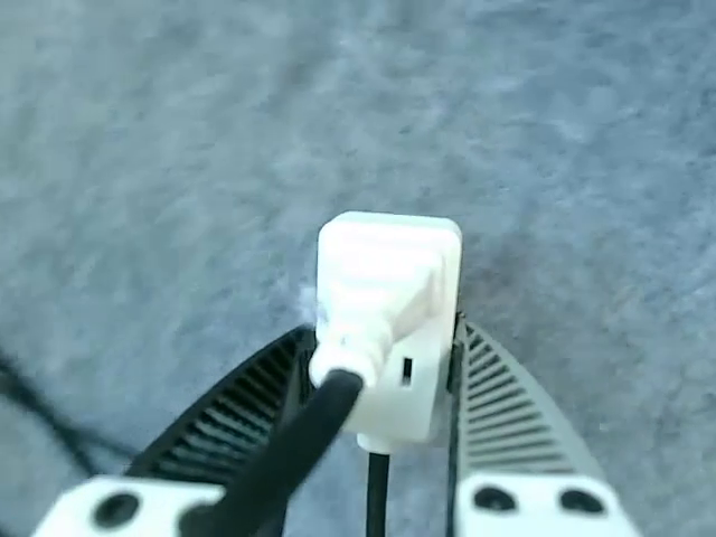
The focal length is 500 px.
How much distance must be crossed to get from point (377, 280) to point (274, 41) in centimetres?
8.2

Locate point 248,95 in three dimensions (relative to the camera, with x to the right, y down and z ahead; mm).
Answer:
(-33, -54, 154)

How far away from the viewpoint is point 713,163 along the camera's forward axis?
0.387 feet

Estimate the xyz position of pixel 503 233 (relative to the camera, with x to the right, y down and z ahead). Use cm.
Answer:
(3.9, -1.0, 13.5)

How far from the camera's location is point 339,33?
0.14 metres

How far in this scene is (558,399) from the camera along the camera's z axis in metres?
0.14

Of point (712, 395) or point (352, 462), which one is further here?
point (352, 462)

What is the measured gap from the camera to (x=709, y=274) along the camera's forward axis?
0.395 feet

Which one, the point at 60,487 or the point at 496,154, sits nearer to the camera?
the point at 496,154

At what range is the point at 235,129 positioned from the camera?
0.16m

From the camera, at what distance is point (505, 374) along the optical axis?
10.8cm

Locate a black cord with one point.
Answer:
[292, 449]

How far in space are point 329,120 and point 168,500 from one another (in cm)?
10.8

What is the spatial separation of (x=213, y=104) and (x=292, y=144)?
0.099 ft

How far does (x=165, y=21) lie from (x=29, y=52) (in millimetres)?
60

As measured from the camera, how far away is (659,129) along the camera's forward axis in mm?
121

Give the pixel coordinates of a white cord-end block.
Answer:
(386, 281)

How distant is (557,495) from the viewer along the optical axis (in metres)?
0.08

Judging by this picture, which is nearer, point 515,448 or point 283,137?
point 515,448
